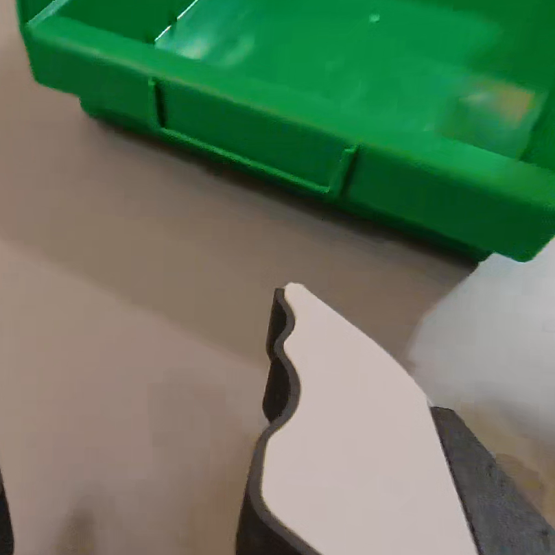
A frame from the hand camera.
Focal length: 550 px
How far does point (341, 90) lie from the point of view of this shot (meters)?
About 0.291 m.

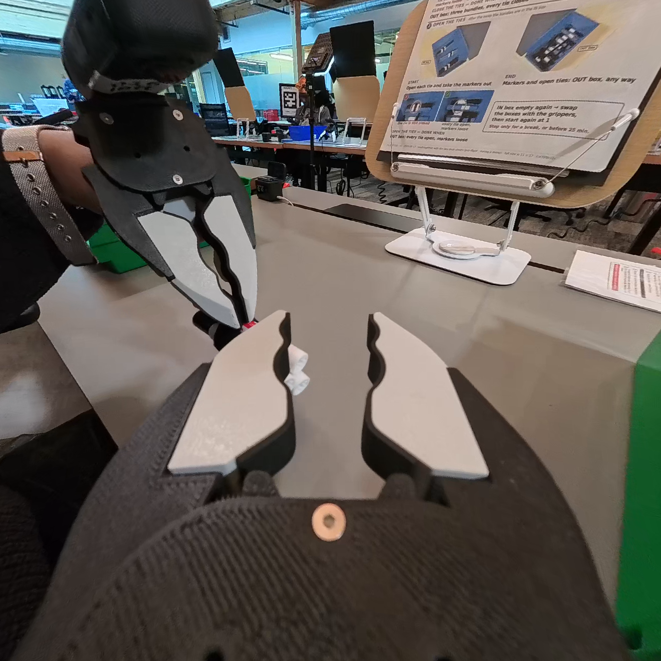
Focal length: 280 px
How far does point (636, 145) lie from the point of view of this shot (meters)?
About 0.287 m.

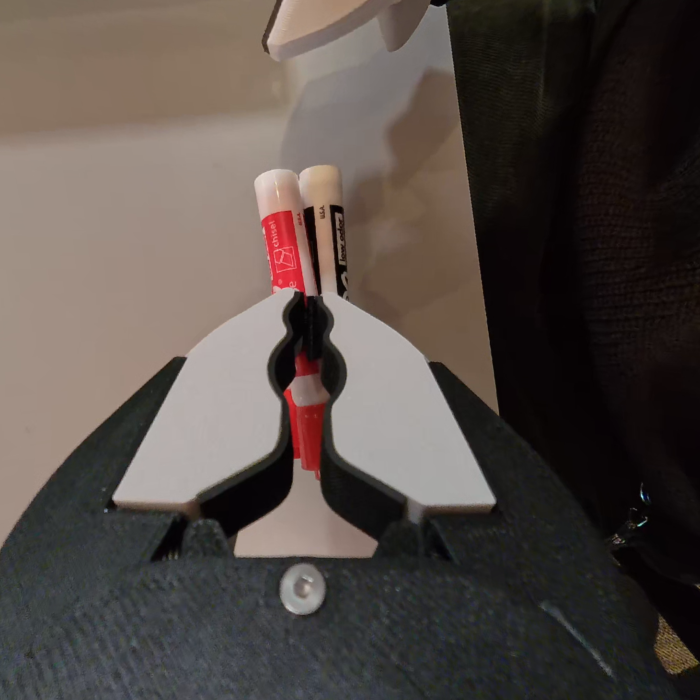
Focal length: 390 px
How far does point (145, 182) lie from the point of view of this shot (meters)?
About 0.207 m.

